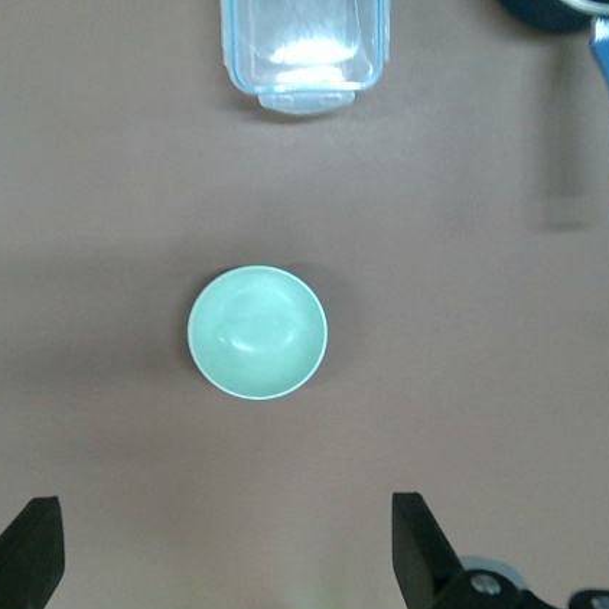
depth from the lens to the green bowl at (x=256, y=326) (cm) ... 57.3
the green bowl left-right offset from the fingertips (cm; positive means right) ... +0.6
